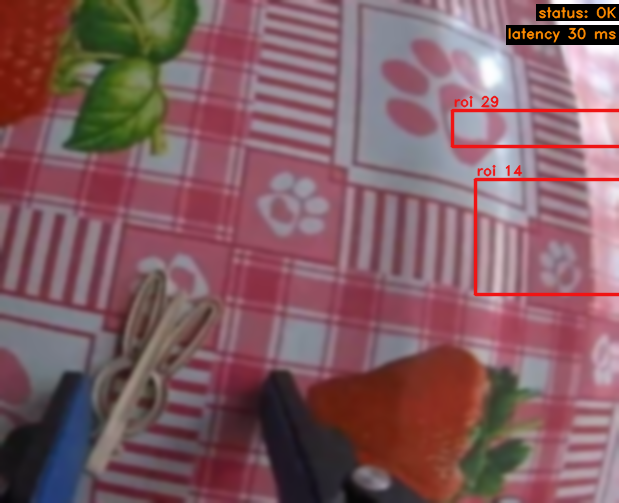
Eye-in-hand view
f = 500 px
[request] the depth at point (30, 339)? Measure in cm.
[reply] Depth: 11.3 centimeters.
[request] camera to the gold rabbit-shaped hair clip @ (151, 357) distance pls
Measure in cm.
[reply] The camera is 12.1 centimeters from the gold rabbit-shaped hair clip @ (151, 357).
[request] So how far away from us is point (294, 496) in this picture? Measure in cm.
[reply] The depth is 8.4 centimeters.
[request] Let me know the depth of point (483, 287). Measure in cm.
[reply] Roughly 14.9 centimeters.
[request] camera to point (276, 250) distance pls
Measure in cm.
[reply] 13.4 centimeters from the camera.
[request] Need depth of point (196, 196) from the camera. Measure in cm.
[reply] The camera is 13.2 centimeters from point (196, 196).
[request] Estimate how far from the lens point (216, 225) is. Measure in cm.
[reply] Close to 13.2 centimeters.
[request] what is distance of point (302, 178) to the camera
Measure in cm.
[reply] Its depth is about 14.0 centimeters.
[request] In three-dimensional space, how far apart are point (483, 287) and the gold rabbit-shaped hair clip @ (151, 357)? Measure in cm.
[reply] 10.1 centimeters or so.
